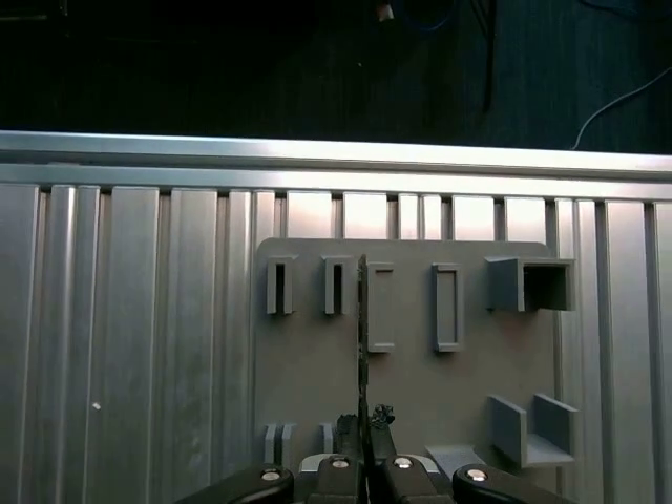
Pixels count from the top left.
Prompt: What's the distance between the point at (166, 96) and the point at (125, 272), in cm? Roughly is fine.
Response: 97 cm.

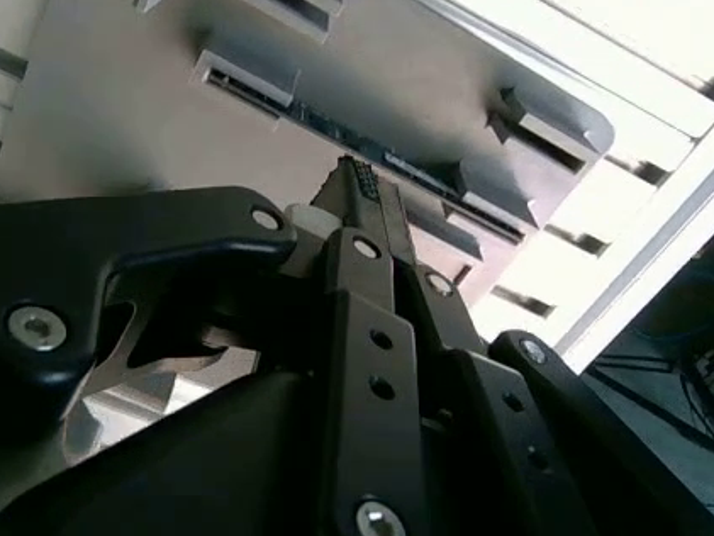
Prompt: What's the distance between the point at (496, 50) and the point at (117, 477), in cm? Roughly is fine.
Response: 23 cm.

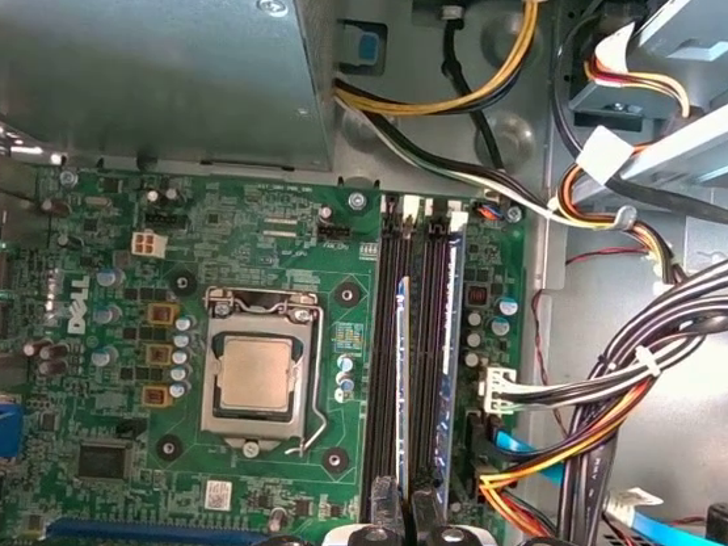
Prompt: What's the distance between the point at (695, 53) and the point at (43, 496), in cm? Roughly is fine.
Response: 33 cm.

